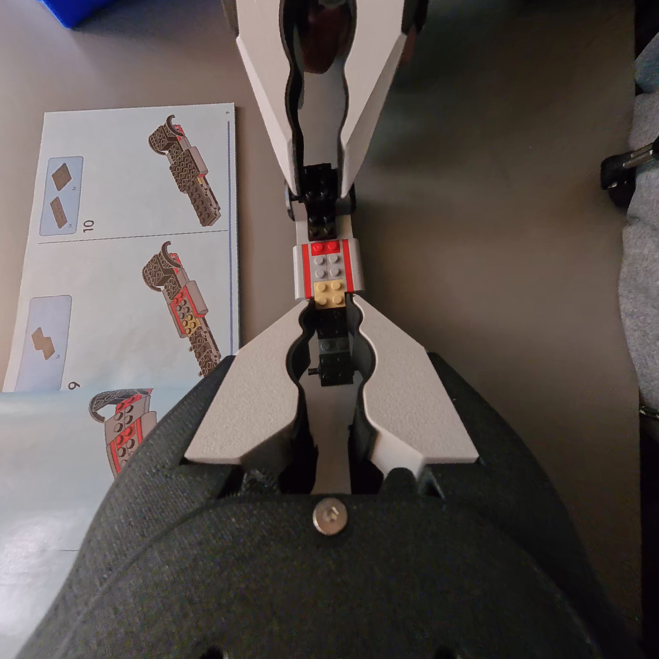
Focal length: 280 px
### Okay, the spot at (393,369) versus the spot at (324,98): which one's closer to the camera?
the spot at (393,369)

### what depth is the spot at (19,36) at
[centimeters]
19.9 cm

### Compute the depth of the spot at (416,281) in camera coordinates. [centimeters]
17.0 cm

